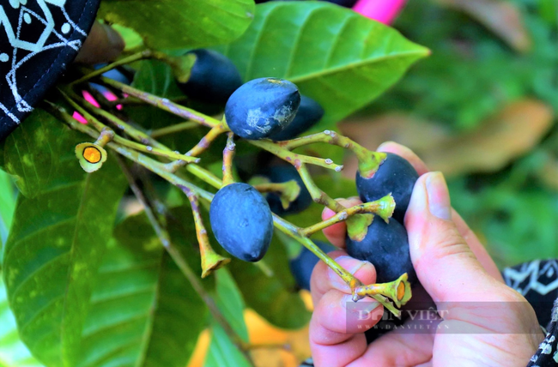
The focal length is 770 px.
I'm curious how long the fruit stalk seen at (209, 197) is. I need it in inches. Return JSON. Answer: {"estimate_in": 7.3}
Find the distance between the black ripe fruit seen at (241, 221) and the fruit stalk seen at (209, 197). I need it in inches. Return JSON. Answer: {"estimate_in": 1.3}
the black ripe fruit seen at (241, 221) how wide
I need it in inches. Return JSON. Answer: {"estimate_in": 1.0}
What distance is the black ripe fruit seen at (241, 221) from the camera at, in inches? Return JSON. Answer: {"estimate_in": 12.5}
